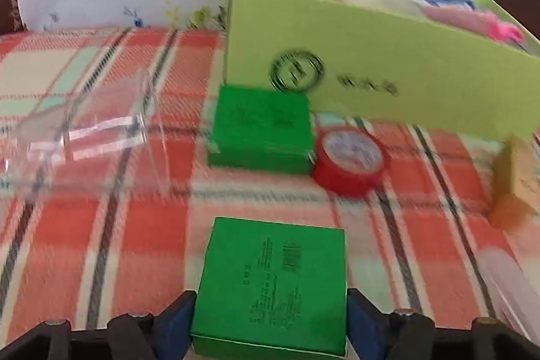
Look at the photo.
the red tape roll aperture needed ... 1.6 inches
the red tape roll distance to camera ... 8.5 inches
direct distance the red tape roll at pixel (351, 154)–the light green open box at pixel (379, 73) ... 2.7 inches
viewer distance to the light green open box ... 9.4 inches
